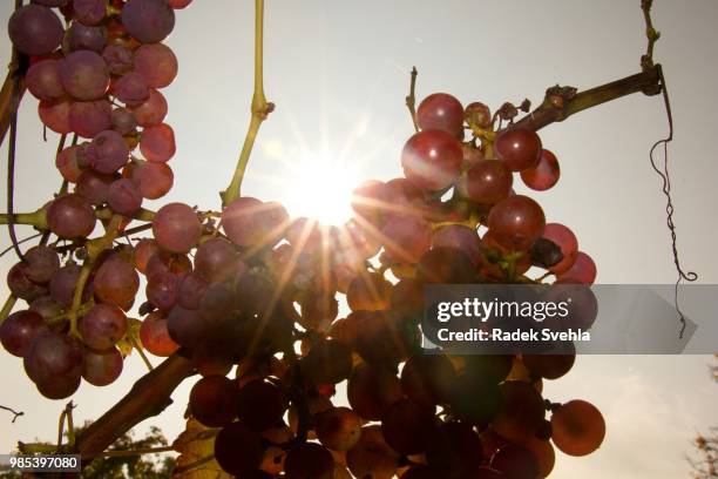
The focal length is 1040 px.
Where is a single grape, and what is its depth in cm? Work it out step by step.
Position in the image: (432, 160)
Endpoints: (406, 176), (460, 142)
Span in the image = sqrt((460 - 406)^2 + (176 - 142)^2) = 64 px
Actual span: about 1.9 cm
Depth = focal length * actual span / span in the image = 1040 * 1.9 / 64 = 30.9 cm
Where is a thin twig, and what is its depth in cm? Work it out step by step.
Position in the image: (413, 99)
Endpoints: (412, 67), (414, 130)
Span in the image = sqrt((414 - 412)^2 + (130 - 67)^2) = 63 px
Actual span: about 2.1 cm
Depth = focal length * actual span / span in the image = 1040 * 2.1 / 63 = 34.7 cm
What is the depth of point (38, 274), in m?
0.338
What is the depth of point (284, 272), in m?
0.303
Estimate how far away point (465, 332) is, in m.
0.290
